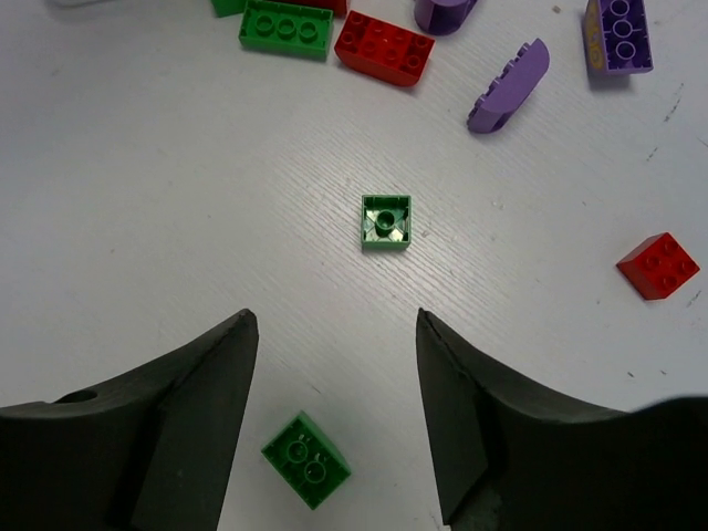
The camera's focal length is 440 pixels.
The purple brick at pixel <510, 89> — how wide is it in reality in cm? Just the number.
2.4
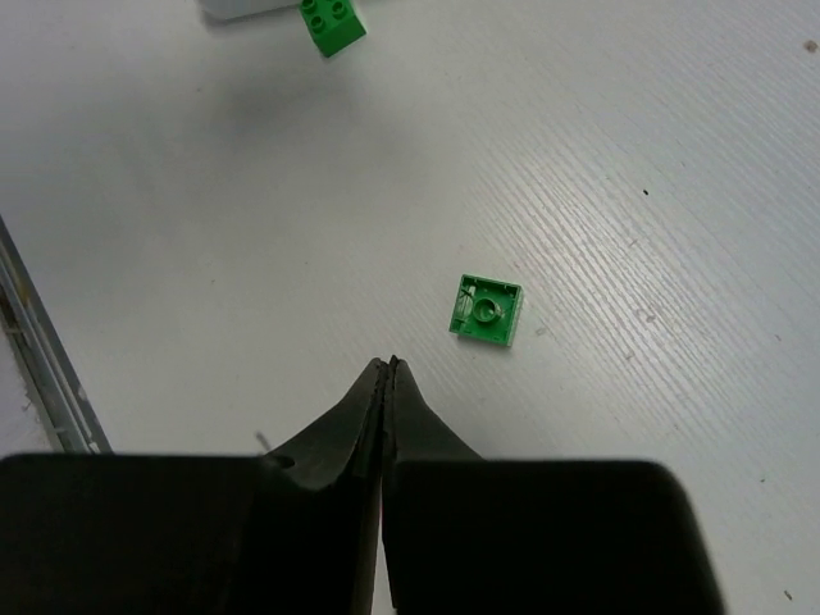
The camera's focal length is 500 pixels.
The small green square brick at pixel <488, 304> — how wide is it in reality in cm? Just the number.
3.5
